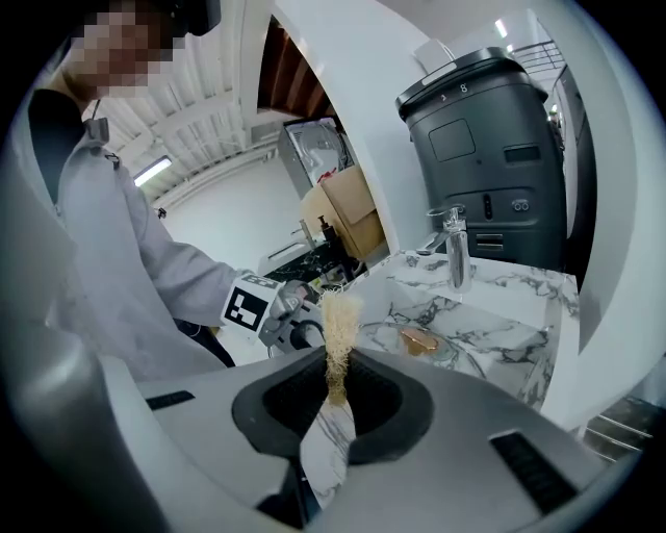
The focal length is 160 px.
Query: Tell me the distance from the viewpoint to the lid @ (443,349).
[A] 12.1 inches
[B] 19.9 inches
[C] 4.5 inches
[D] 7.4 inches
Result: [A]
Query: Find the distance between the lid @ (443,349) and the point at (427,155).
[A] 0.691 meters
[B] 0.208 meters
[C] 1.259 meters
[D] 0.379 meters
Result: [A]
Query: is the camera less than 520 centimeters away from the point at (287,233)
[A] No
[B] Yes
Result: [B]
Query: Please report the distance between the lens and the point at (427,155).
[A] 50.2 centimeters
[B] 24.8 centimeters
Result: [A]
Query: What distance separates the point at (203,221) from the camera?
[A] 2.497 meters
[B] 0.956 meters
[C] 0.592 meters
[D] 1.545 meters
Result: [A]
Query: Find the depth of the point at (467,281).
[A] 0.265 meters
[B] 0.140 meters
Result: [A]
